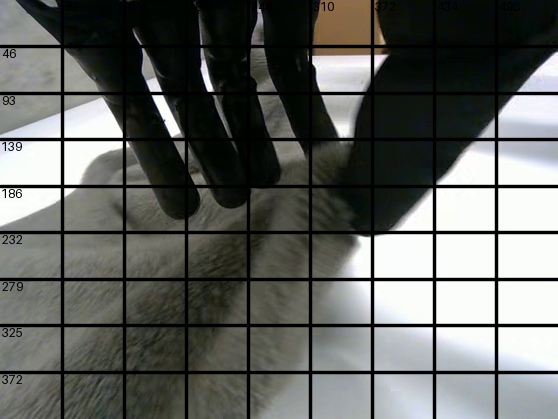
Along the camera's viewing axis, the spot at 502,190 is 26.2 centimetres out.
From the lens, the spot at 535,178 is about 27.1 centimetres away.
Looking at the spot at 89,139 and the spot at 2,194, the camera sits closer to the spot at 2,194.
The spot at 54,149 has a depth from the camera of 54.3 centimetres.
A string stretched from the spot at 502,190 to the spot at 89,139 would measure 58.2 centimetres.
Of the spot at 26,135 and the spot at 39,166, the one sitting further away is the spot at 26,135.
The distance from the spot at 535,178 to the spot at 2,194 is 57.8 centimetres.
